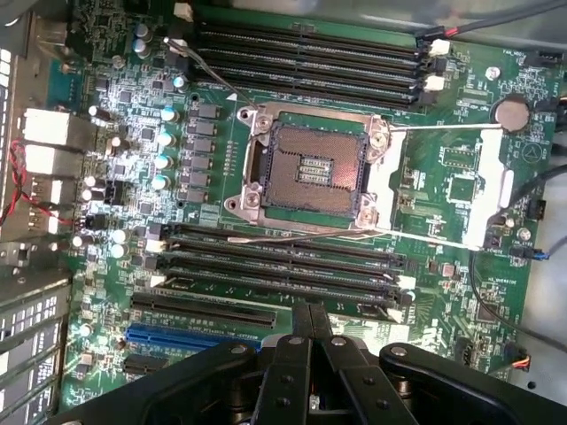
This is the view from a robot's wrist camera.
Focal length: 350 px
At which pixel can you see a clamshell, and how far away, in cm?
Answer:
Clamshell not visible.
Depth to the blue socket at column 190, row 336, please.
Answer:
21.5 centimetres.
